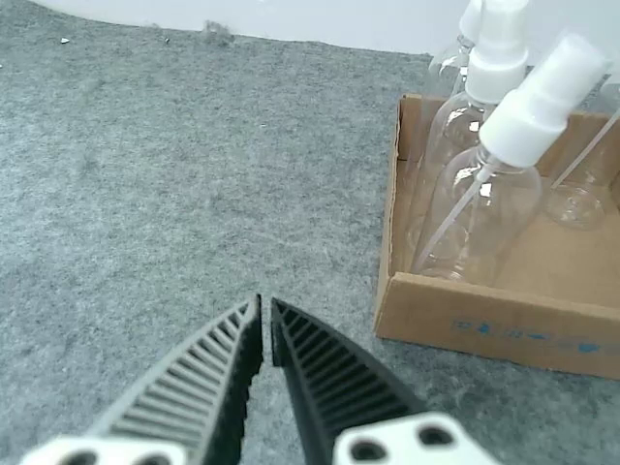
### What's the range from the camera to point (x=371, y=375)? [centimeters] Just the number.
9.4

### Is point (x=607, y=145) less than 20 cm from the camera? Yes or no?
No

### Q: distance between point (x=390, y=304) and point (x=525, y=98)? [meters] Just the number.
0.111

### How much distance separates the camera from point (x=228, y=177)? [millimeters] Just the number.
345

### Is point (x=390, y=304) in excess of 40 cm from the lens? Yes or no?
No

